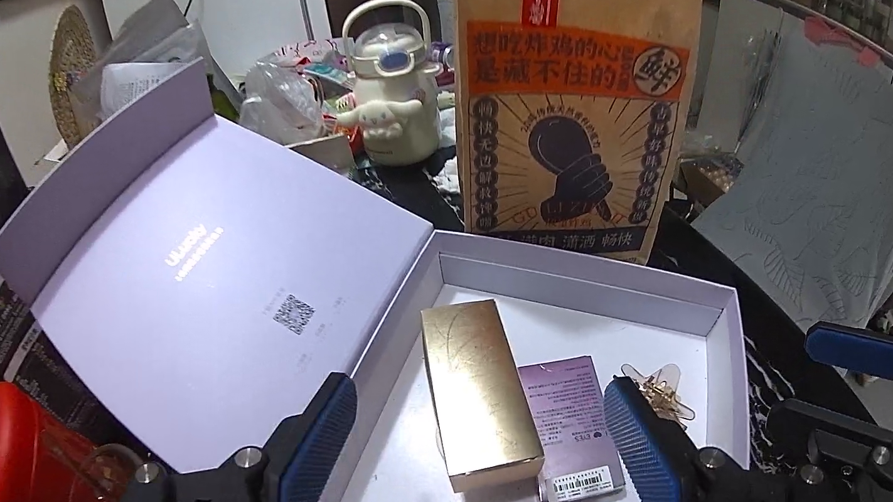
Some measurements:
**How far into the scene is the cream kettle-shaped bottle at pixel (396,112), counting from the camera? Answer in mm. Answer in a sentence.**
Relative to the camera, the cream kettle-shaped bottle at pixel (396,112) sits at a depth of 361 mm.

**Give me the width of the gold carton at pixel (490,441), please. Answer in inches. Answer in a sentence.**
The estimated width of the gold carton at pixel (490,441) is 1.7 in.

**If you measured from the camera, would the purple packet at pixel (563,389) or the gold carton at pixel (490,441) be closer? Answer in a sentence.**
Of the two, the purple packet at pixel (563,389) and the gold carton at pixel (490,441), the one nearest the camera is the gold carton.

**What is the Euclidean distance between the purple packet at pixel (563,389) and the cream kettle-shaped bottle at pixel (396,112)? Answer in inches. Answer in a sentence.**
The actual distance between the purple packet at pixel (563,389) and the cream kettle-shaped bottle at pixel (396,112) is close to 12.0 in.

